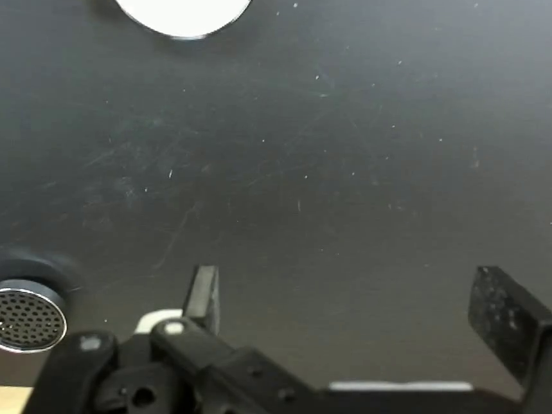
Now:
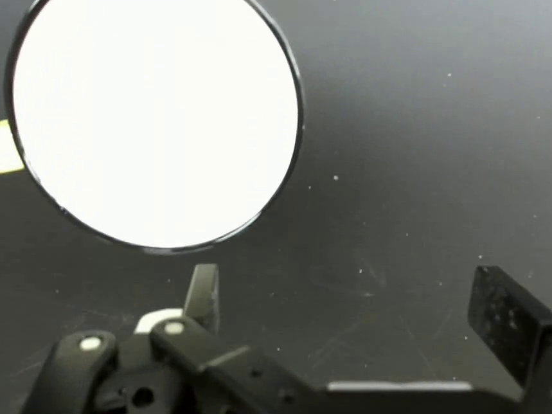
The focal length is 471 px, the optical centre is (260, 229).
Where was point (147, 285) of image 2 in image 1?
[169, 94]
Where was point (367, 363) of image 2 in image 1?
[325, 149]
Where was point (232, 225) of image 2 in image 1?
[227, 17]
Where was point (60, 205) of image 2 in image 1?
[126, 8]
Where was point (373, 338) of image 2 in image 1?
[329, 129]
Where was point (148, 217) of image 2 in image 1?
[177, 14]
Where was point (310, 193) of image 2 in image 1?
[278, 17]
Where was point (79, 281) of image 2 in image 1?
[122, 94]
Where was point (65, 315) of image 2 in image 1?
[114, 121]
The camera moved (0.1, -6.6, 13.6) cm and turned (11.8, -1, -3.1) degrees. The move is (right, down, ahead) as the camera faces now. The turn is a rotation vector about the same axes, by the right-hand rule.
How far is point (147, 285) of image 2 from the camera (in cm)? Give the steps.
In image 1: (169, 94)
Lens distortion: small
Without the rotation = (169, 94) rotated by (-11.8, 1, 3.1) degrees = (185, 190)
Shift in y = 190 - 285 = -95 px
Pixels from centre = 190 - 229 = -39 px
Depth = (focal length * move down - pixels from centre * move ahead) / shift = (471 * (-6.6) - (-39) * 13.6) / (-95) = (-3108.6 - (-530.4)) / (-95) = -2578.2 / (-95) = 27.1 cm
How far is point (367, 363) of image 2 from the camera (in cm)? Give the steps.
In image 1: (325, 149)
Lens distortion: small
Without the rotation = (325, 149) rotated by (-11.8, 1, 3.1) degrees = (334, 250)
Shift in y = 250 - 363 = -113 px
Pixels from centre = 250 - 229 = 21 px
Depth = (focal length * move down - pixels from centre * move ahead) / shift = (471 * (-6.6) - 21 * 13.6) / (-113) = (-3108.6 - 285.6) / (-113) = -3394.2 / (-113) = 30.0 cm
